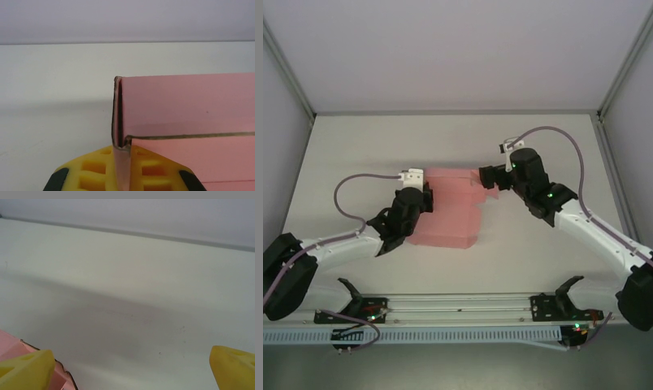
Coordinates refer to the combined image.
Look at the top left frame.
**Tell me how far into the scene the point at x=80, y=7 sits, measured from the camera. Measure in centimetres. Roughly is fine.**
42 cm

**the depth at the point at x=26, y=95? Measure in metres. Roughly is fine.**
0.31 m

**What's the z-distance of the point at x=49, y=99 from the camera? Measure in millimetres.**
309 mm

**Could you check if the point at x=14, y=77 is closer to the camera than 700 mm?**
Yes

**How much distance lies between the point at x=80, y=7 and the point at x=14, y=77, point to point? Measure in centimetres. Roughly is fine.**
25 cm

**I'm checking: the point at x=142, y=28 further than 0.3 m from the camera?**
Yes

